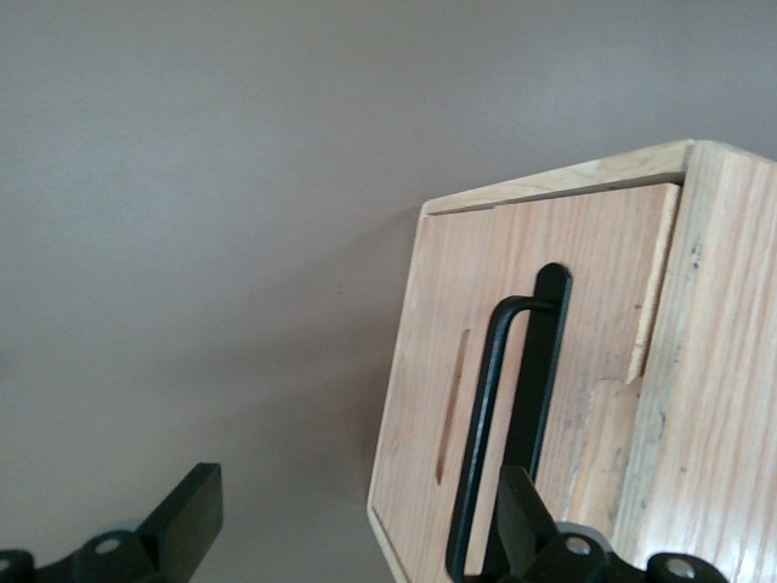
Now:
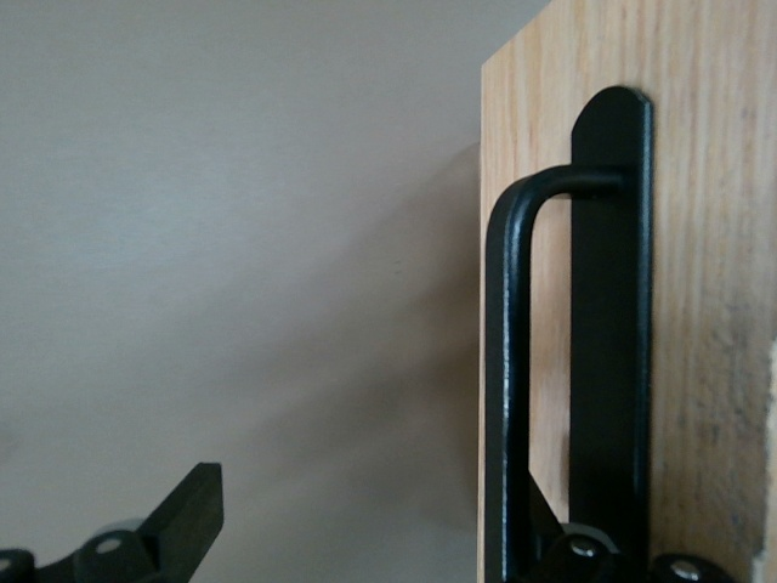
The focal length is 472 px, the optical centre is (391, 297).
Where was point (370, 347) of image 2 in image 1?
[307, 346]
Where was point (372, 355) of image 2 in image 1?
[307, 352]
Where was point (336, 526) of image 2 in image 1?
[253, 482]
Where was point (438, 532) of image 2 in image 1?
[333, 501]
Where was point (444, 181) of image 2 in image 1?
[388, 230]
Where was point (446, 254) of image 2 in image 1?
[379, 285]
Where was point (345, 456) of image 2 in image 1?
[271, 427]
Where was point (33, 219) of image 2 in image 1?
[62, 199]
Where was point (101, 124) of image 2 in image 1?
[131, 137]
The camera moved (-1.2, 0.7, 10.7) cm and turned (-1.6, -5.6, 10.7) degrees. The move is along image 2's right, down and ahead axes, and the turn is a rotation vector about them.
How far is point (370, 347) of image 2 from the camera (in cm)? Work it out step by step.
Match in image 1: (307, 346)
Lens distortion: small
Corrected for the turn = (307, 346) rotated by (1.6, 5.6, -10.7) degrees = (363, 343)
Shift in x = 363 - 370 = -7 px, too small to triangulate
Estimated depth: about 36.4 cm
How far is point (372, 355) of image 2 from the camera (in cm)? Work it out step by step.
Match in image 1: (307, 352)
Lens distortion: small
Corrected for the turn = (307, 352) rotated by (1.6, 5.6, -10.7) degrees = (364, 348)
Shift in x = 364 - 372 = -8 px, too small to triangulate
Estimated depth: about 36.4 cm
